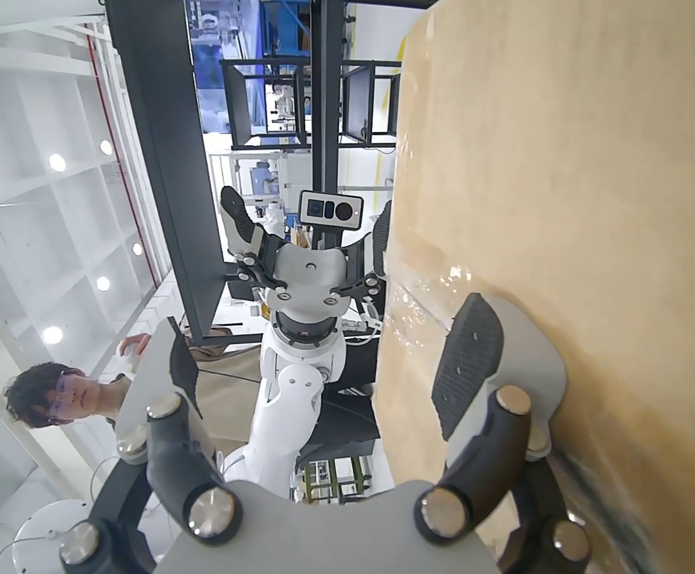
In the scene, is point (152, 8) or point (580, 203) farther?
point (152, 8)

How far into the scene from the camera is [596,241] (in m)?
0.07

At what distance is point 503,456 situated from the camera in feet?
0.21

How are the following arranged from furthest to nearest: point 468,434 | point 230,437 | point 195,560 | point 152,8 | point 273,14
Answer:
point 273,14 > point 230,437 > point 152,8 > point 468,434 > point 195,560

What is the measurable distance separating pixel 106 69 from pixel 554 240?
533.3cm

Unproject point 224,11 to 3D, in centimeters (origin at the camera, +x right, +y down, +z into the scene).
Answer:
(-113.3, -251.8, 272.4)

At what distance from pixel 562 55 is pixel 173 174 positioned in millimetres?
704

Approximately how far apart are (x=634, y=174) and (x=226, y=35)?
3.80 metres

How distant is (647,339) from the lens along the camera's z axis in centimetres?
6.1

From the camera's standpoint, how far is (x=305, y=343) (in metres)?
0.30

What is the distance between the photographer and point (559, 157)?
77 mm

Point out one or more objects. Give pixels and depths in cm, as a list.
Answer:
- taped cardboard (584, 190): 7.2 cm

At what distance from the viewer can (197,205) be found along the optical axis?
0.76 meters

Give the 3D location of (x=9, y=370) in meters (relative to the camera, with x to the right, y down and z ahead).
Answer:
(-3.119, 0.770, 2.694)

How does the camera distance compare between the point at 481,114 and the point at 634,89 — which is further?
the point at 481,114

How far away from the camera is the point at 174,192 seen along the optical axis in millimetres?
631

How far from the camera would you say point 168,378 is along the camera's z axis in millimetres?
87

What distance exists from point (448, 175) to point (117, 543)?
0.14 metres
